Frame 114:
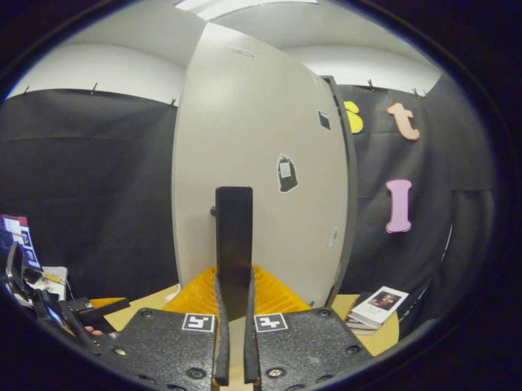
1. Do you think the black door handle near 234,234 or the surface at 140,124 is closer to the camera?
The black door handle near 234,234.
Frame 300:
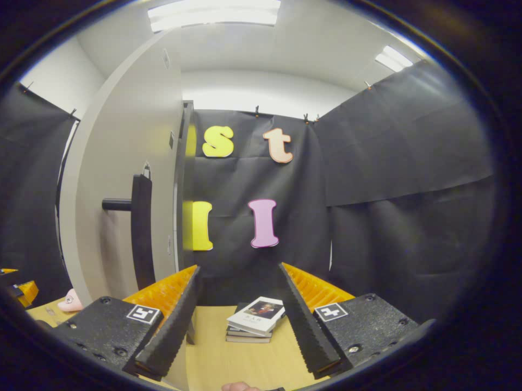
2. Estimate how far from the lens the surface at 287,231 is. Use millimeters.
1011 mm.
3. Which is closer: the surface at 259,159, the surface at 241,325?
The surface at 241,325.
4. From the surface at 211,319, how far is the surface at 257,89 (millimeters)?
1899 mm.
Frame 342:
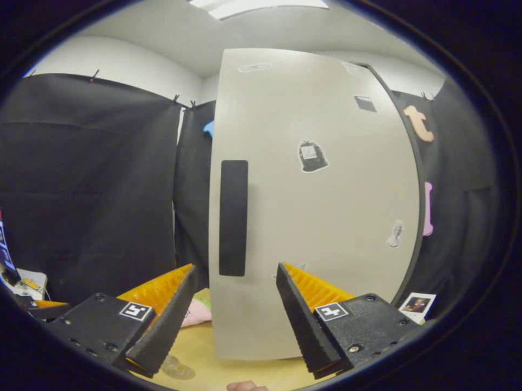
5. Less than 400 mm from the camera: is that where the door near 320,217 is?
Yes.
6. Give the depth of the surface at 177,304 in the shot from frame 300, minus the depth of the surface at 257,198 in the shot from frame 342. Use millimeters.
-166 mm.
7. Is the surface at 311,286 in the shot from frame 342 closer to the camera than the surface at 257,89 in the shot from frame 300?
Yes.
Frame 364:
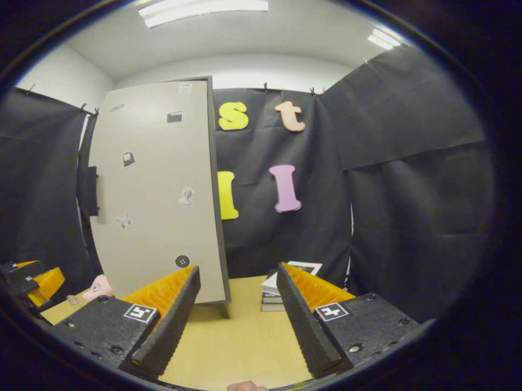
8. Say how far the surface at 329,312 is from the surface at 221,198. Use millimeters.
979 mm.
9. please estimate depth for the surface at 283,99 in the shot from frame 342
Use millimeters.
266 mm.
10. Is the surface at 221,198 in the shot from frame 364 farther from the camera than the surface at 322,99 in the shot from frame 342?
Yes.
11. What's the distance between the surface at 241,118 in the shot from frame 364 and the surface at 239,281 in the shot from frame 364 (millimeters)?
1165 mm.
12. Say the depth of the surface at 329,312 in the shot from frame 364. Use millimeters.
67 mm.
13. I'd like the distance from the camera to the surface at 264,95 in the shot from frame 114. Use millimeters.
182 mm.
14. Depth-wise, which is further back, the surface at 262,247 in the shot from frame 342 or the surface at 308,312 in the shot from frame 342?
The surface at 262,247 in the shot from frame 342.
